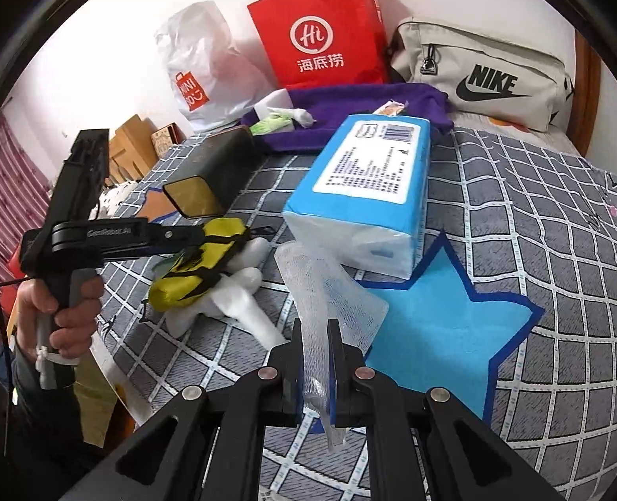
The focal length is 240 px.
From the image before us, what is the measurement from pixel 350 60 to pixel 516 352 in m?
0.49

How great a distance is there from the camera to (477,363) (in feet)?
0.36

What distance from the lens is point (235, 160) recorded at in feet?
0.92

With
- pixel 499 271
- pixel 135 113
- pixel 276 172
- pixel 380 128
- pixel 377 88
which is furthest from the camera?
pixel 135 113

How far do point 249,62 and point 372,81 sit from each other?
0.914 ft

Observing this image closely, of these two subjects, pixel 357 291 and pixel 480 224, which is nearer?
pixel 357 291

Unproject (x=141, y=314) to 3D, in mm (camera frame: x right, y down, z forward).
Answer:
(-187, 68, 218)

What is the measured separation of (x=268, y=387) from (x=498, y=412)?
137 millimetres

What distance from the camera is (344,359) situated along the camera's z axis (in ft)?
0.28

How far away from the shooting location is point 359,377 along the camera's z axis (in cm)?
7.3

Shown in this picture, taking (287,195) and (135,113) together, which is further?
(135,113)

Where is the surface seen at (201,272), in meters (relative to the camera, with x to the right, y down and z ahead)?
(-0.080, 0.016, 0.169)

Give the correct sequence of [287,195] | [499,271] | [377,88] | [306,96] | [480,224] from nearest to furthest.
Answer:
[499,271] < [480,224] < [287,195] < [377,88] < [306,96]

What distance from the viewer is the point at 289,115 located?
343mm

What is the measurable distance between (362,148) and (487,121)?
312mm

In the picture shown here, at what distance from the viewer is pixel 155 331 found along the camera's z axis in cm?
20.0

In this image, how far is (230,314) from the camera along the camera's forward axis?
16.6cm

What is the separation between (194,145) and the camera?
0.48m

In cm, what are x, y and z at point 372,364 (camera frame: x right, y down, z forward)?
(4.0, 7.1, 13.7)

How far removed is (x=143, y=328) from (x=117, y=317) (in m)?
0.06

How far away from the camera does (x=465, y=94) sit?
28.6 cm

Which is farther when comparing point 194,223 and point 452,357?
point 194,223

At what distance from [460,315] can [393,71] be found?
0.47m
